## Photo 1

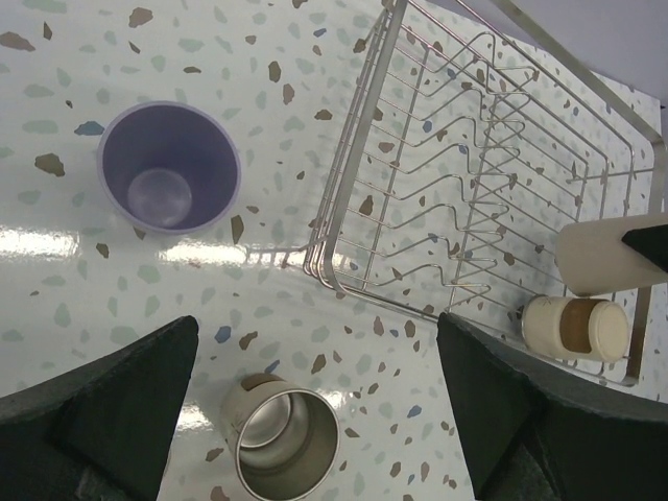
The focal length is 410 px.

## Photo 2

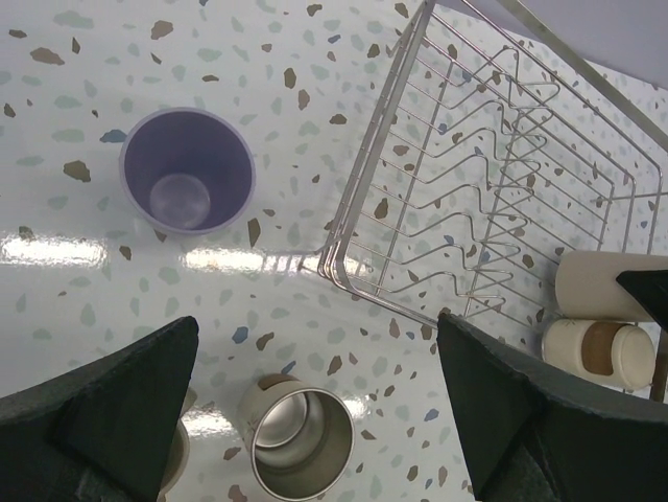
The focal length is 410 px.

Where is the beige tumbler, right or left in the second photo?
Right.
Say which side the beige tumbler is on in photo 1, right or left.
Right.
